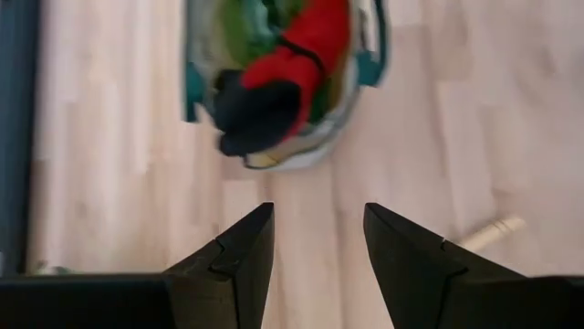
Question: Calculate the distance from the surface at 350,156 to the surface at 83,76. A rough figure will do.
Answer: 38 cm.

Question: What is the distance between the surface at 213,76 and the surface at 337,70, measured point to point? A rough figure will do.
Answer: 11 cm.

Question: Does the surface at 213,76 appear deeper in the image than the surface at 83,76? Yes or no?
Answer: No.

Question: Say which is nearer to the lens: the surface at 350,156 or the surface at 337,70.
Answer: The surface at 337,70.

